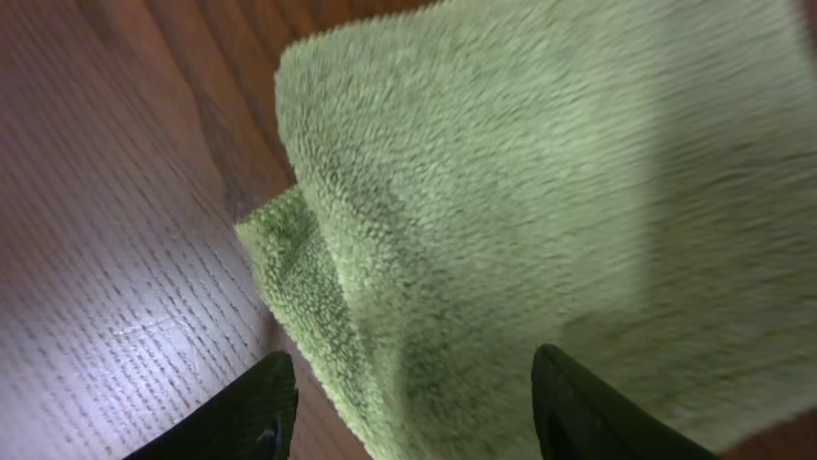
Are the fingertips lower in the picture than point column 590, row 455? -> no
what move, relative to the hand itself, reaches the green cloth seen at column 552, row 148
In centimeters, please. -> right: 4.2 cm; up: 4.3 cm; forward: 4.6 cm
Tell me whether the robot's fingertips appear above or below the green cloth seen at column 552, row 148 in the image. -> below
